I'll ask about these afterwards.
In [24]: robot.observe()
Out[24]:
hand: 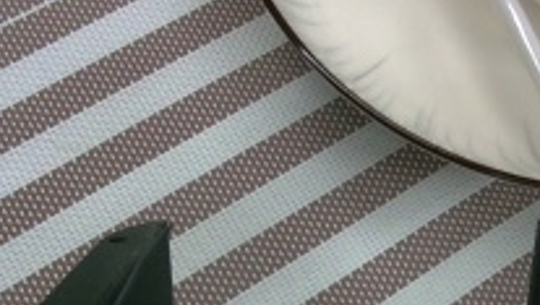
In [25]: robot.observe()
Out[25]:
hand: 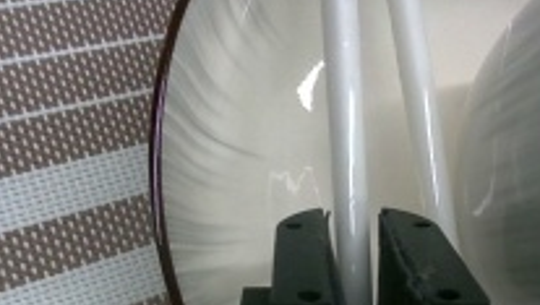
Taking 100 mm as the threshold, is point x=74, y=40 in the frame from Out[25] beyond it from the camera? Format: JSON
{"result": true}
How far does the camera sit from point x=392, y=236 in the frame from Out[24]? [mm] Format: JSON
{"result_mm": 158}
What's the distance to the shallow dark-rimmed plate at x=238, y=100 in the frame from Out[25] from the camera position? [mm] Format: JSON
{"result_mm": 131}
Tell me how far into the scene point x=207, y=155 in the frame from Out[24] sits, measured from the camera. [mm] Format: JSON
{"result_mm": 163}
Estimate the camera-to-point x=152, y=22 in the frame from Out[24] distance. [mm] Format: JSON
{"result_mm": 175}
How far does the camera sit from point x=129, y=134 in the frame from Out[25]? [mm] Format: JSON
{"result_mm": 133}
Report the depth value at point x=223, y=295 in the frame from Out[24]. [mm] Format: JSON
{"result_mm": 152}
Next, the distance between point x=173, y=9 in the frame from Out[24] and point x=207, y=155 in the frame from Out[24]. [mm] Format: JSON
{"result_mm": 47}
